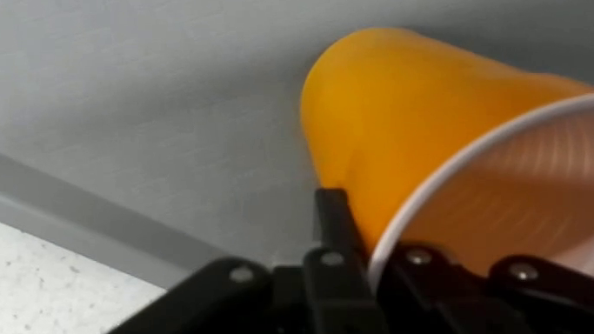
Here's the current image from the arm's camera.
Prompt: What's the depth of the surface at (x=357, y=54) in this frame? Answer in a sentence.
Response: The camera is separated from the surface at (x=357, y=54) by 21.5 centimeters.

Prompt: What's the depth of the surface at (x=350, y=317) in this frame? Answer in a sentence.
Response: The camera is separated from the surface at (x=350, y=317) by 10.2 centimeters.

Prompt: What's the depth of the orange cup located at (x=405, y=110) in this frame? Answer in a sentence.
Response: The camera is separated from the orange cup located at (x=405, y=110) by 15.8 centimeters.

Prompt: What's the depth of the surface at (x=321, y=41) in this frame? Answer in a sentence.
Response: The camera is separated from the surface at (x=321, y=41) by 24.7 centimeters.

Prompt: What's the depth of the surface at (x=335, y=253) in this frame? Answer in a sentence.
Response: The camera is separated from the surface at (x=335, y=253) by 13.0 centimeters.

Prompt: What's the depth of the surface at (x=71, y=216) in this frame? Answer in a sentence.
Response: The camera is separated from the surface at (x=71, y=216) by 24.1 centimeters.

